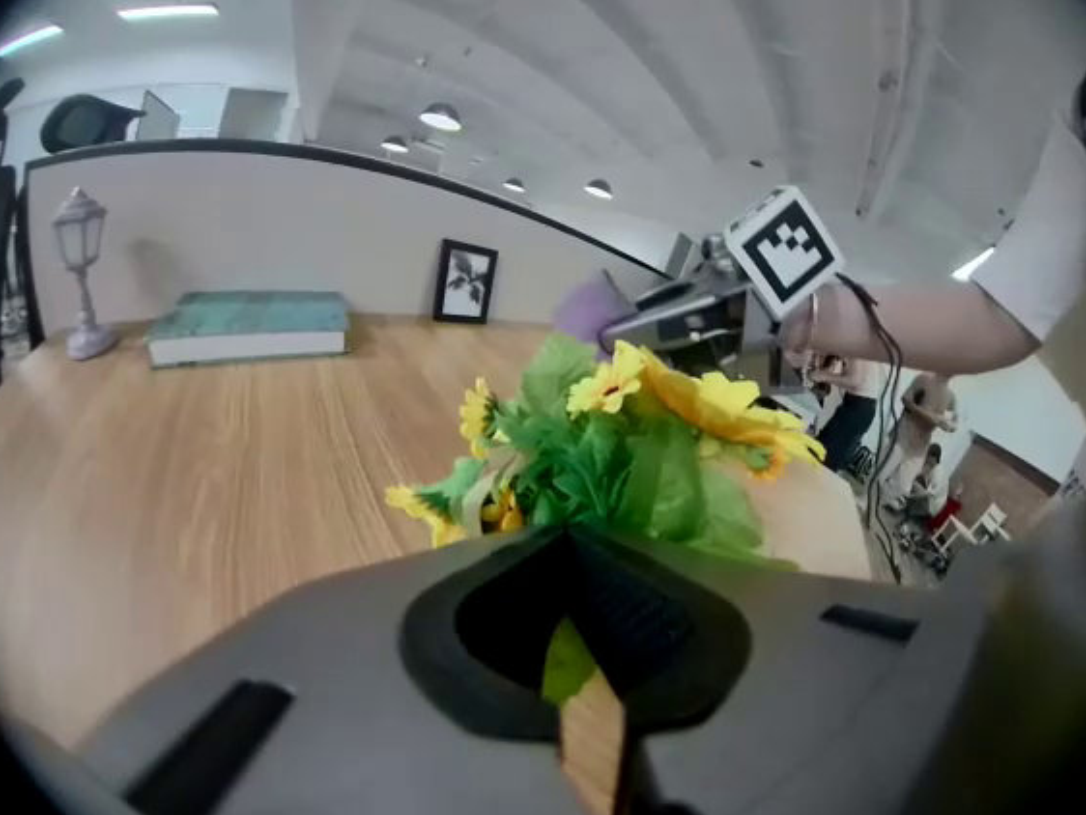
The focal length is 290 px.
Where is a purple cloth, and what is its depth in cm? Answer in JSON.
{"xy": [592, 306], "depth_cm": 24.5}
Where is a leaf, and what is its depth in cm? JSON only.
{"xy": [563, 360], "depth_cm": 13.5}
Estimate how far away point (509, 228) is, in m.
0.555
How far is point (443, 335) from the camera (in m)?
0.479
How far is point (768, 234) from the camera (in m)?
0.152
